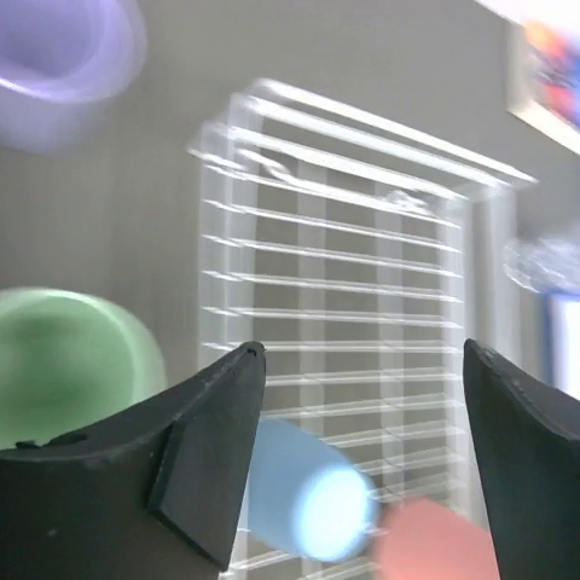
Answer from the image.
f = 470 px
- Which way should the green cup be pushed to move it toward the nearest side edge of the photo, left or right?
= left
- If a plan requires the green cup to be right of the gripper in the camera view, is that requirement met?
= no
